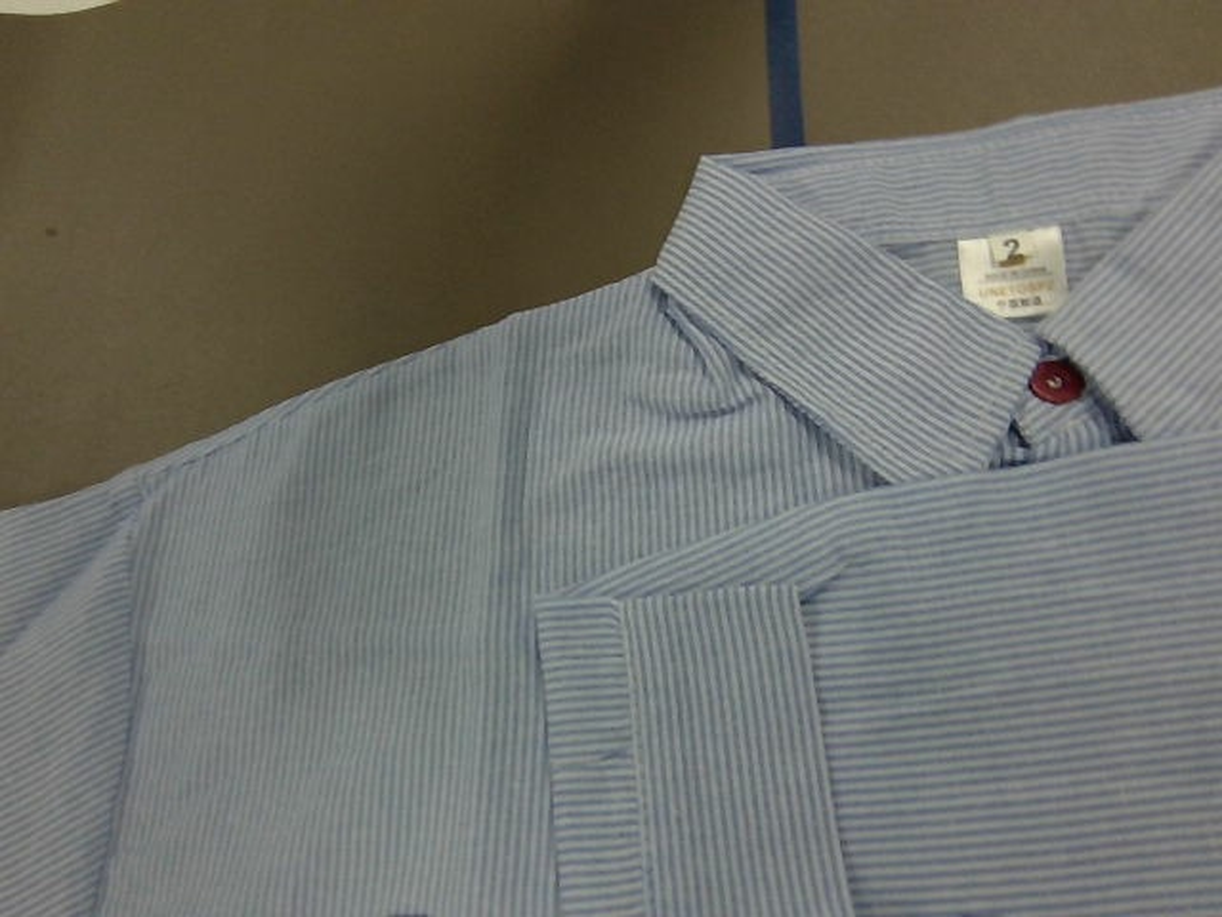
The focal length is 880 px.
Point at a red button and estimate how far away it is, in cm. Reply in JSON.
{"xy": [1058, 383], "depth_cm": 22.0}
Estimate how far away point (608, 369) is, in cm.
25.5
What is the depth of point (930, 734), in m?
0.20
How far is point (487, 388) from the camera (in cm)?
26.1
